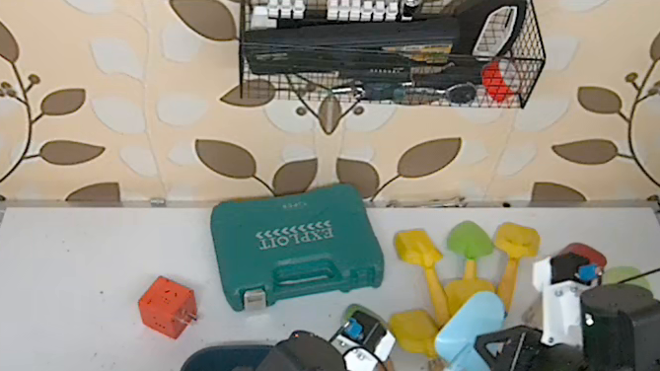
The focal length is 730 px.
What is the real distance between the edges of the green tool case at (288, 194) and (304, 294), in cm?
16.8
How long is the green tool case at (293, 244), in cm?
25.0
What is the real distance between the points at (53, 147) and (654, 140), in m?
0.962
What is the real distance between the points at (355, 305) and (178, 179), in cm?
37.7
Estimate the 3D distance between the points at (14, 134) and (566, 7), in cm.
84.3
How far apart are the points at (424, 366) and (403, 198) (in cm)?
65.6
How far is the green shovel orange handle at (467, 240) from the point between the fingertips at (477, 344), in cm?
40.7
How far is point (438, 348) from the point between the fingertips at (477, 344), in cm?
4.3
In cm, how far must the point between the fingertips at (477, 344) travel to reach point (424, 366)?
18.0
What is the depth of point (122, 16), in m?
1.001
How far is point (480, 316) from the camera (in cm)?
78.8
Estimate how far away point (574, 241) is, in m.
1.184
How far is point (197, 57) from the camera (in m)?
1.029
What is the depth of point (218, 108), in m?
1.111
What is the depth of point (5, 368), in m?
1.039
